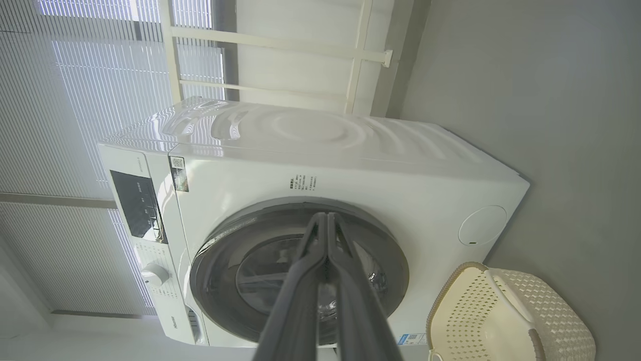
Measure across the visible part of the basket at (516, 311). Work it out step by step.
Physical size ~ 25.9 cm
Opposite edges: (430, 311), (574, 311)
Size in pixels = 574 - 430 = 144 px
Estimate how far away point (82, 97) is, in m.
1.17
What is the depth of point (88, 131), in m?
1.25
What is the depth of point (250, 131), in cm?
52.7
